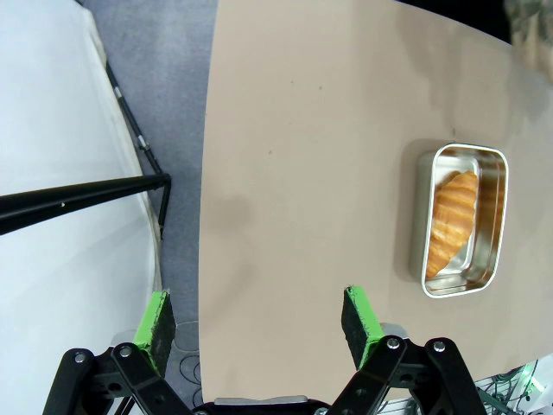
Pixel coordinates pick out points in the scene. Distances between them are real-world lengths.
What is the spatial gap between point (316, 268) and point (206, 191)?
16.2cm

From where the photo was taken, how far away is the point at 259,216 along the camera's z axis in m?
0.365

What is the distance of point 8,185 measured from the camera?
1.525 feet

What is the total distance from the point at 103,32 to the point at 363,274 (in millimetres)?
1342

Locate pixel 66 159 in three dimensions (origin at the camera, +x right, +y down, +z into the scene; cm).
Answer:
(-56.4, -14.1, 70.6)

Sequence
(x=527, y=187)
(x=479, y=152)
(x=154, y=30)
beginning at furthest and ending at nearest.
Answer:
(x=154, y=30) > (x=527, y=187) > (x=479, y=152)

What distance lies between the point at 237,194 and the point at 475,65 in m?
0.379

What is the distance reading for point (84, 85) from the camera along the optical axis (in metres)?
0.889

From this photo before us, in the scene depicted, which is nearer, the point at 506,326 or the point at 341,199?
the point at 341,199

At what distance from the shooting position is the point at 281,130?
349mm

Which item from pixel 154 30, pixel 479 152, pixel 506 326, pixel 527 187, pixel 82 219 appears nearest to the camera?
pixel 479 152

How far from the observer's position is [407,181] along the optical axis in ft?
1.218

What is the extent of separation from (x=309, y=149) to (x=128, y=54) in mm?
1094

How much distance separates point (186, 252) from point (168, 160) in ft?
1.209

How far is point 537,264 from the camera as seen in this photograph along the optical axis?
41.3cm

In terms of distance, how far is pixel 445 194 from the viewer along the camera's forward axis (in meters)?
0.356

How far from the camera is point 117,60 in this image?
1054 millimetres

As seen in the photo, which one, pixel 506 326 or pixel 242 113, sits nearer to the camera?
pixel 242 113

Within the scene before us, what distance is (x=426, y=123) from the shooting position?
35.9cm

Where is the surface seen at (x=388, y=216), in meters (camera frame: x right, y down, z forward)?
(0.140, 0.006, 0.377)

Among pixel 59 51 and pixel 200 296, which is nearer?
pixel 200 296

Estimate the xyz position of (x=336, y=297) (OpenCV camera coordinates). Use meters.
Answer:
(0.078, 0.111, 0.391)

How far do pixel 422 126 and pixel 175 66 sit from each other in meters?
1.024
